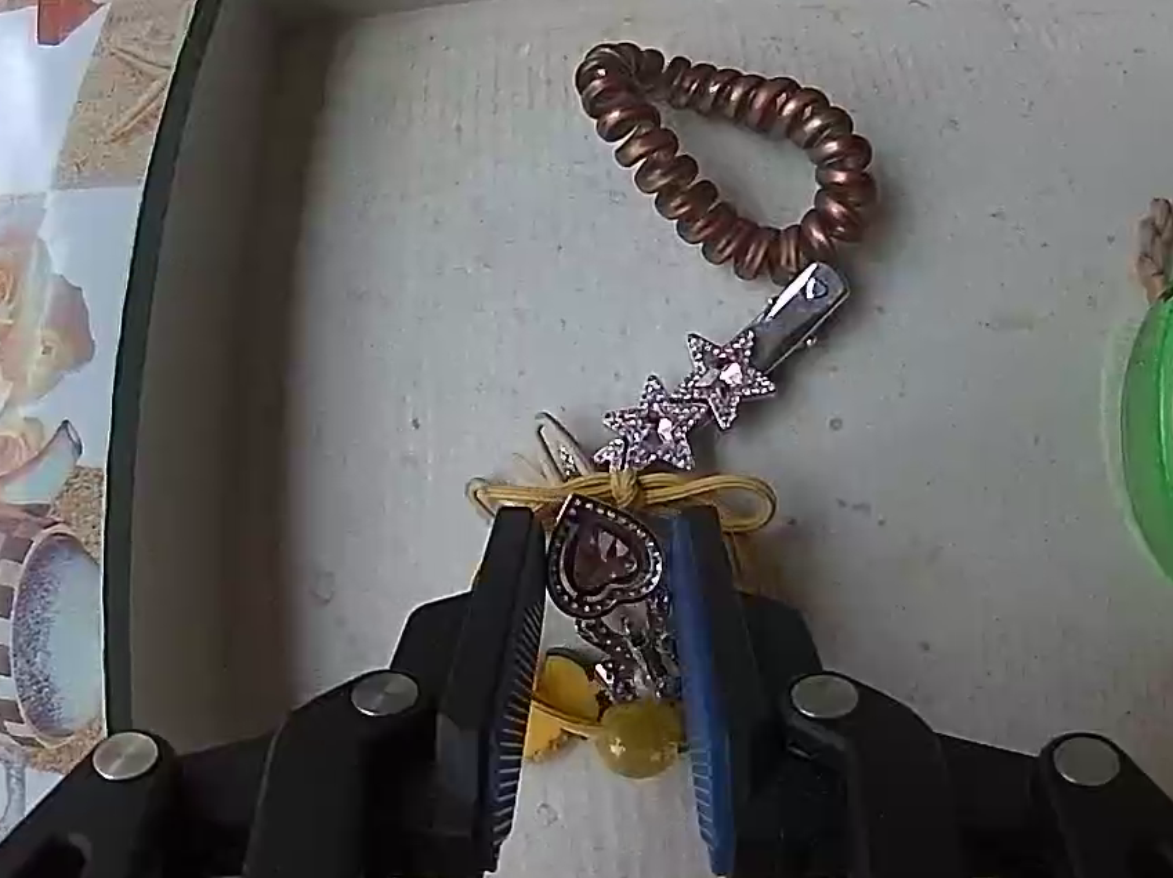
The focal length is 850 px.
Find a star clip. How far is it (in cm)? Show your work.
Pixel: (658, 427)
Edges: (605, 414), (690, 439)
Apparent span = √((690 - 605)² + (439 - 414)²) = 89 px
Actual span ≈ 1.4 cm
Depth = focal length · actual span / apparent span = 850 · 1.4 / 89 = 13.4 cm
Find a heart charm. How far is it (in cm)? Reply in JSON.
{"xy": [604, 557], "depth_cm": 12.6}
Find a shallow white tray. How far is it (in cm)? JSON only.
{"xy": [405, 251], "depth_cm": 16.3}
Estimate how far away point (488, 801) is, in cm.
6.8
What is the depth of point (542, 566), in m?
0.113
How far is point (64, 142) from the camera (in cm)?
17.8
